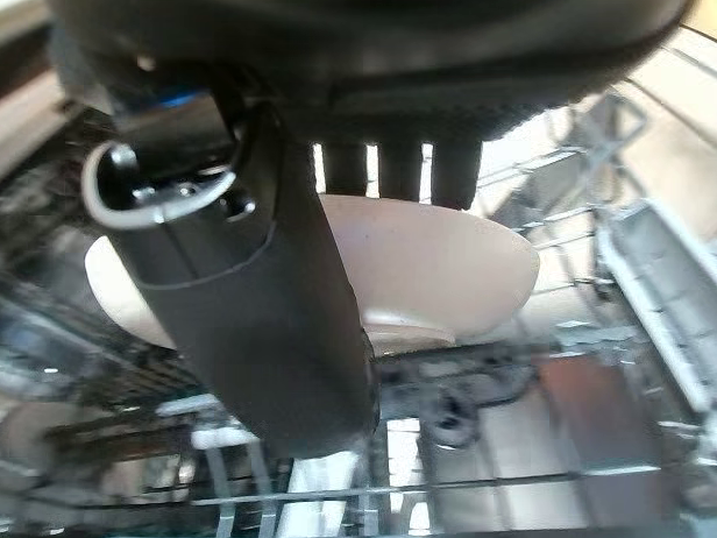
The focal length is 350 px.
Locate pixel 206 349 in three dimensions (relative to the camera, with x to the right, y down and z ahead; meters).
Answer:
(-0.028, 0.015, 0.064)

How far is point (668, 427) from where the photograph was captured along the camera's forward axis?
0.559ft

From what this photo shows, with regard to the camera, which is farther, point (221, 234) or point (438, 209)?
point (438, 209)

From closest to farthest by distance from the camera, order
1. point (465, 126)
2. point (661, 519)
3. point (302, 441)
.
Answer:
point (465, 126) < point (302, 441) < point (661, 519)

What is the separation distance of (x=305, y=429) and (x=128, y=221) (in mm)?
61

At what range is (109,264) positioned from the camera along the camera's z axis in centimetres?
11.0

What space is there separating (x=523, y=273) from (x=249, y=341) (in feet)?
0.282

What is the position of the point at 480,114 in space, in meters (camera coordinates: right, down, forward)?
(0.020, -0.025, 0.059)

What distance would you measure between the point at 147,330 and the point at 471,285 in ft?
0.352

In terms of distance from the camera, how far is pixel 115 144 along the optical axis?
54 mm

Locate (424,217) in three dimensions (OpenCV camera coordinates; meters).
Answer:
(0.018, -0.014, 0.095)

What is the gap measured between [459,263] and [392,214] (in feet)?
0.083

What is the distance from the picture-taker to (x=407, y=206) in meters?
0.094

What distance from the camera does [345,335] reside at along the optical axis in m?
0.076

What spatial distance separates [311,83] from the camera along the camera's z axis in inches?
2.06

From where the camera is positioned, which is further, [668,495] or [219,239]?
[668,495]

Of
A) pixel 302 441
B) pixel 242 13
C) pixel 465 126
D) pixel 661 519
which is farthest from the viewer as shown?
pixel 661 519

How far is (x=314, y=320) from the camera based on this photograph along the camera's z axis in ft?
0.222

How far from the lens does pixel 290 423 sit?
0.274 ft

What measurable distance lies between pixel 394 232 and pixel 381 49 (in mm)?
51

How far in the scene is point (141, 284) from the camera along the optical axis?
0.188 feet

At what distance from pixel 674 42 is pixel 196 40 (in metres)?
0.384

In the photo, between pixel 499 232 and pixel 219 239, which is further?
pixel 499 232
